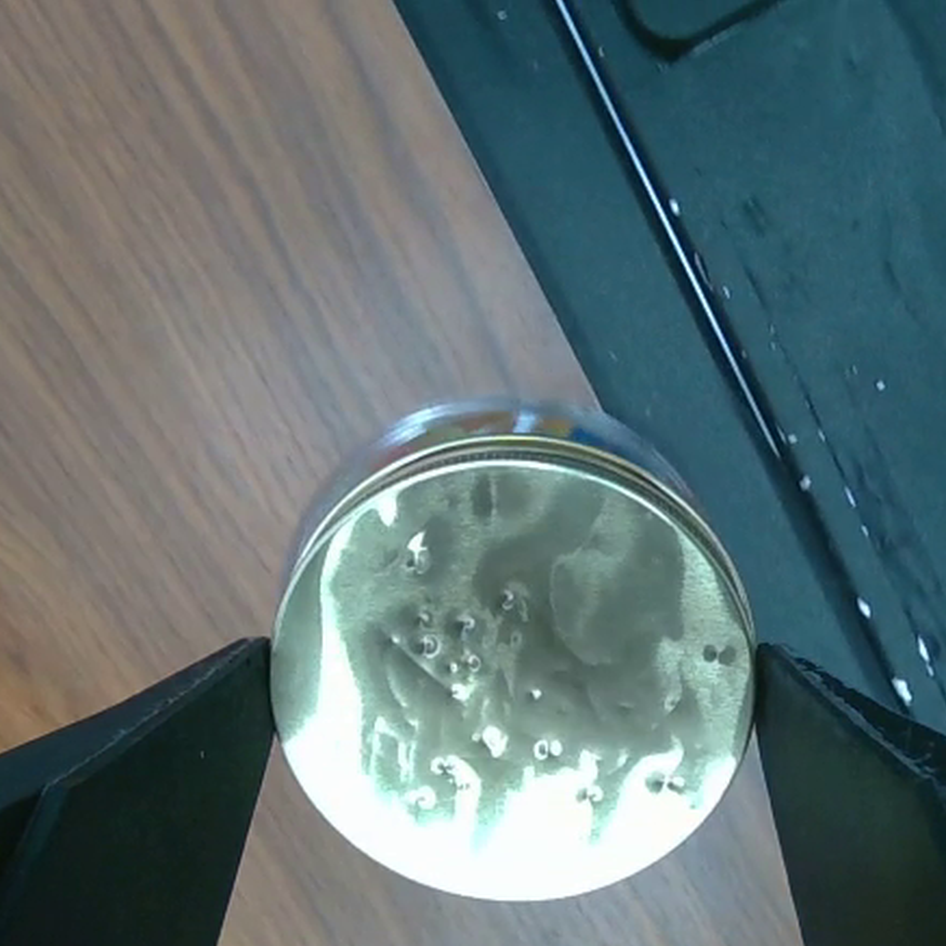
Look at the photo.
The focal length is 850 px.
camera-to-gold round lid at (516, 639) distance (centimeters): 13
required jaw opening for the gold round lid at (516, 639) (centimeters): 7
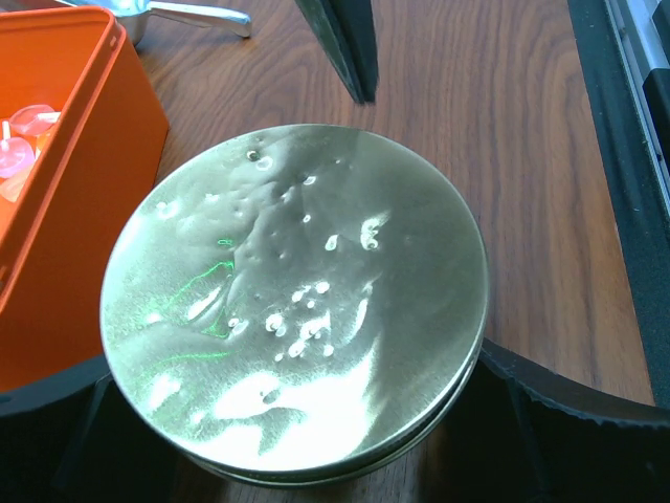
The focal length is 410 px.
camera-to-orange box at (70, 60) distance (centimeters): 21
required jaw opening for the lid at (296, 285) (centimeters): 8
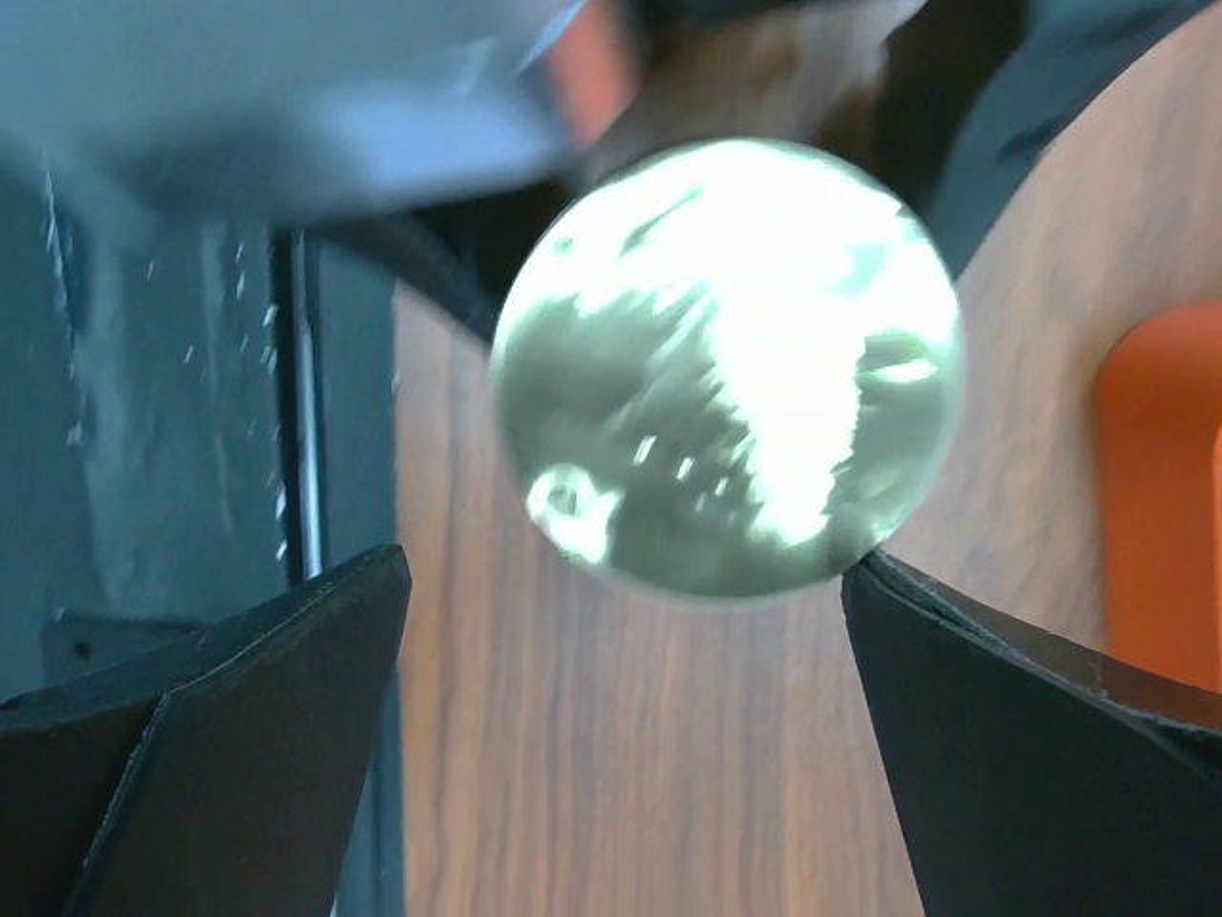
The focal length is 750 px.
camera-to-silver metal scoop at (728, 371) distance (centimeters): 13
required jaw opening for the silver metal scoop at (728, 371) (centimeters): 8
